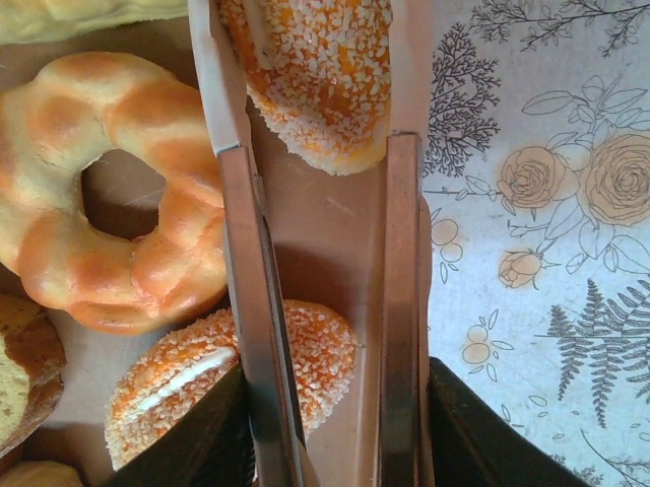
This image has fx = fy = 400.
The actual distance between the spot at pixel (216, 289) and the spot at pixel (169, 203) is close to 0.036 meters.
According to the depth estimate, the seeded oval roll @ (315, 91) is 0.118 meters from the camera.
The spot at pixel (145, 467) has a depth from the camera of 0.053 meters.
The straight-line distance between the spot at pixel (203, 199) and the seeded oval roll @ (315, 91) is 0.054 meters.
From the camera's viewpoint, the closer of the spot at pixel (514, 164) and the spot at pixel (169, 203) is the spot at pixel (169, 203).
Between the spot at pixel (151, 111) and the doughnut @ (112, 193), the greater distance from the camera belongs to the doughnut @ (112, 193).
